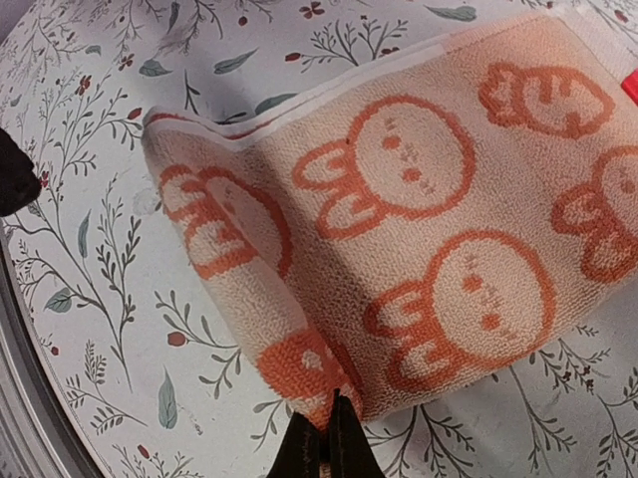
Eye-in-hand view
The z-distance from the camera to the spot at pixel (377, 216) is 0.123 m.
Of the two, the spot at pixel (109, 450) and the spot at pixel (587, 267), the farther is the spot at pixel (109, 450).
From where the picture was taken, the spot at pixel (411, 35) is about 0.144 m away.
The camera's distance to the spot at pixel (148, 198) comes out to 0.159 m.
